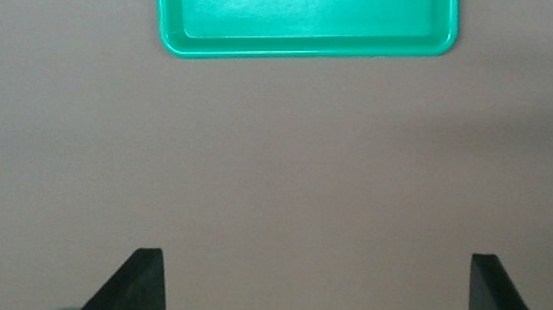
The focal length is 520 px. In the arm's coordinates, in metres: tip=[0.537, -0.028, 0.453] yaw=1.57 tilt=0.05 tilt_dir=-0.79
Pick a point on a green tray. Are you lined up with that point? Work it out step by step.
Green tray: at (306, 47)
Going straight down, the gripper lands at: (357, 91)
Offset right in the picture ≈ -0.056 m
Offset up in the picture ≈ 0.054 m
Picture right, in the arm's axes = (cos(yaw), sin(yaw)) = (cos(1.57), sin(1.57)) = (0.001, 1.000)
Picture up, in the arm's axes = (-sin(yaw), cos(yaw)) = (-1.000, 0.001)
Move = offset right × picture right + offset up × picture up = -0.056 × (0.001, 1.000) + 0.054 × (-1.000, 0.001) = (-0.054, -0.056) m
Target = tip + move = (0.537, -0.028) + (-0.054, -0.056) = (0.483, -0.084) m
Distance to move = √((-0.054)² + (-0.056)²) = 0.078 m
Lined up (within 0.02 m)? 0.078 ≥ 0.02, so no
